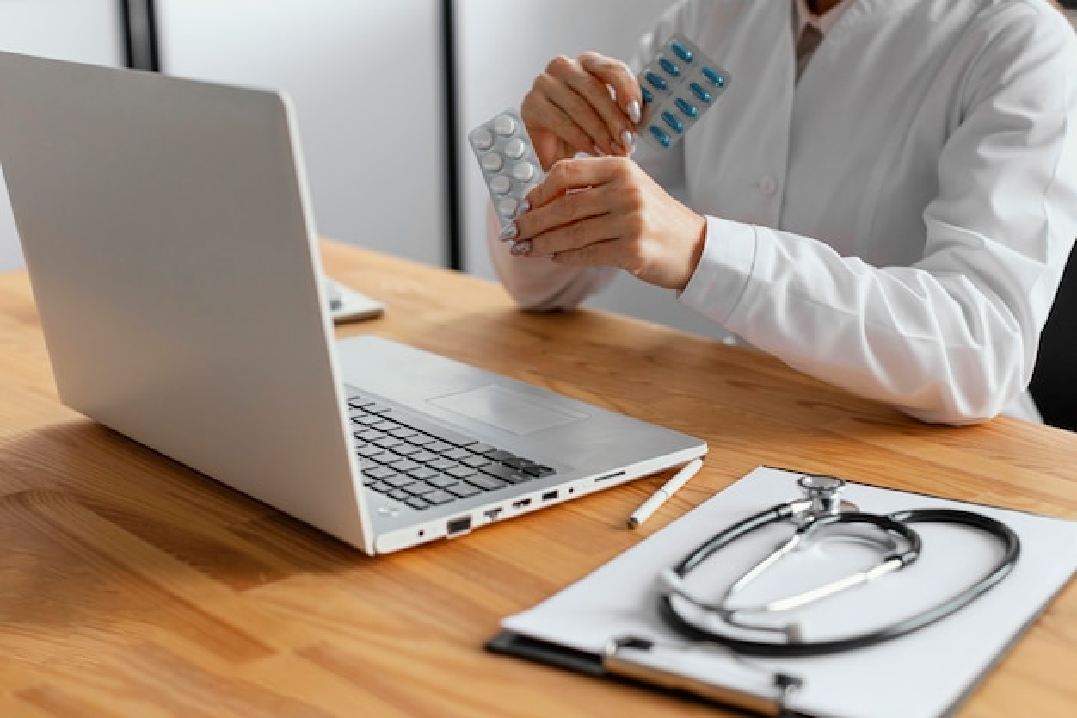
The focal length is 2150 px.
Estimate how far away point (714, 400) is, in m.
1.83
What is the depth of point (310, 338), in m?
1.40
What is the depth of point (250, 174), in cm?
139.3
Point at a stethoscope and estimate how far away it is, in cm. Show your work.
Pixel: (807, 531)
Edges: (659, 606), (1014, 534)
Apparent size = √((1014 - 659)² + (606 - 534)²) = 362 px
True size ≈ 24.3 cm
Distance from the camera = focal length · true size / apparent size = 2150 · 24.3 / 362 = 144.3 cm
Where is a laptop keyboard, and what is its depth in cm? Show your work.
Pixel: (429, 457)
Edges: (355, 436), (553, 474)
Apparent size = √((553 - 355)² + (474 - 436)²) = 202 px
True size ≈ 15.0 cm
Distance from the camera = focal length · true size / apparent size = 2150 · 15.0 / 202 = 159.7 cm
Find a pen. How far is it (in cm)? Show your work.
Pixel: (664, 493)
Edges: (628, 526), (701, 458)
Apparent size = √((701 - 628)² + (526 - 458)²) = 100 px
True size ≈ 7.2 cm
Distance from the camera = focal length · true size / apparent size = 2150 · 7.2 / 100 = 154.8 cm
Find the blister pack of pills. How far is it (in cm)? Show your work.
Pixel: (506, 162)
Edges: (498, 114), (513, 219)
Apparent size = √((513 - 498)² + (219 - 114)²) = 106 px
True size ≈ 8.7 cm
Distance from the camera = focal length · true size / apparent size = 2150 · 8.7 / 106 = 176.5 cm
